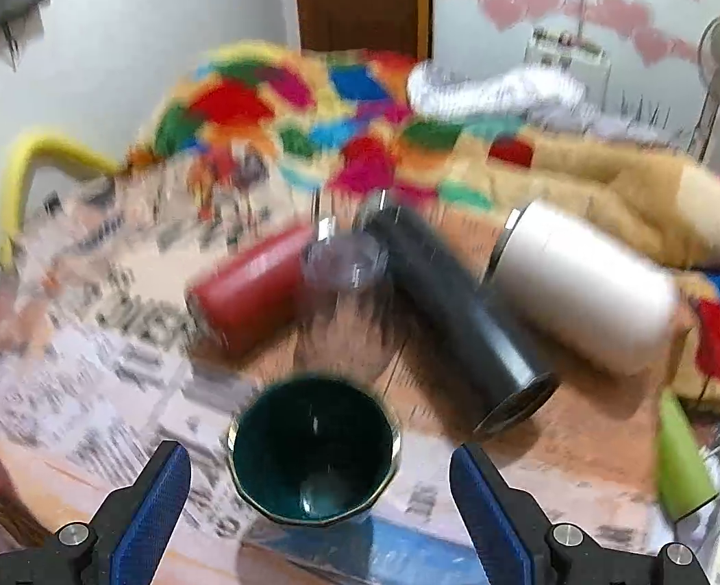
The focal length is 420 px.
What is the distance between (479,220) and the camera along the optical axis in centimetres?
54.6

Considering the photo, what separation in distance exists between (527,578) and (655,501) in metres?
0.250

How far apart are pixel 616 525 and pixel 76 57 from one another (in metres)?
1.750

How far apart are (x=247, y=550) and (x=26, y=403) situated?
0.242m

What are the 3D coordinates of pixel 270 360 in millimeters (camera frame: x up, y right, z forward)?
(-50, -65, 303)

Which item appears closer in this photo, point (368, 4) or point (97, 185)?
point (97, 185)

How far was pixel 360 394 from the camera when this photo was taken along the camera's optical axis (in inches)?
7.13

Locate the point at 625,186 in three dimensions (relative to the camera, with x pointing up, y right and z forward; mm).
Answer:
(176, 417, 555)

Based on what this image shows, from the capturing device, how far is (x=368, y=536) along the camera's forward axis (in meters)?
0.213

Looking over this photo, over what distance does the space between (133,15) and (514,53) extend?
1.676 m

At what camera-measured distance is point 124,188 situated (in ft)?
2.388

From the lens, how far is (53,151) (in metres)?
1.080

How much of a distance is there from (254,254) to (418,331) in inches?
5.07

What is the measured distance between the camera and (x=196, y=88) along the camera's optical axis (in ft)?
2.498

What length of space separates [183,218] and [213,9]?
182.1cm

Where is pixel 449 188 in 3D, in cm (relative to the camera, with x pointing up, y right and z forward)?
(16.6, 14.2, 64.6)

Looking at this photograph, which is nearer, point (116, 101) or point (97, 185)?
point (97, 185)

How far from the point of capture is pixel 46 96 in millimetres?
1015

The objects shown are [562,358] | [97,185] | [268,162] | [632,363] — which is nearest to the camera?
[632,363]

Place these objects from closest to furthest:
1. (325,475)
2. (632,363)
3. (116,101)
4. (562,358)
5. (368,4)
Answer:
1. (325,475)
2. (632,363)
3. (562,358)
4. (116,101)
5. (368,4)

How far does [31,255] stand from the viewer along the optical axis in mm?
488

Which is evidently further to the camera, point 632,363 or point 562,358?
point 562,358

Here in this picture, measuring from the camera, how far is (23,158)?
962mm
